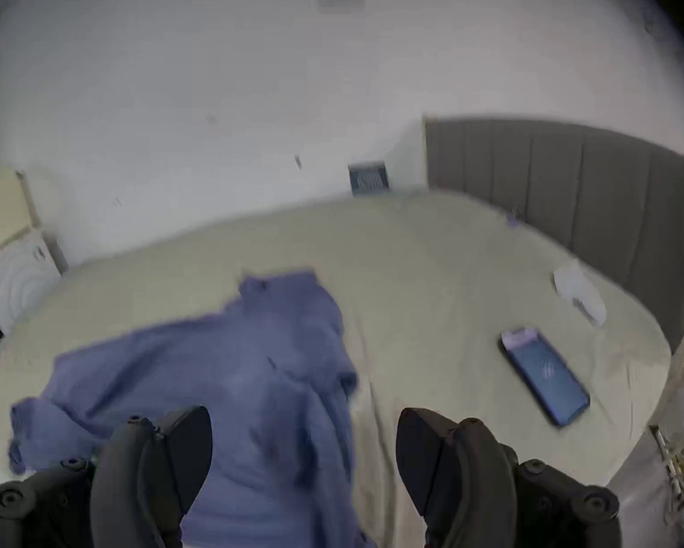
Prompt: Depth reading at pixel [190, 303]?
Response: 46.2 centimetres

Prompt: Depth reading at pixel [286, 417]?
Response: 23.3 centimetres

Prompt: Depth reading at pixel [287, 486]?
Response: 16.6 centimetres

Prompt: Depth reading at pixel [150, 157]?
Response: 91.7 centimetres

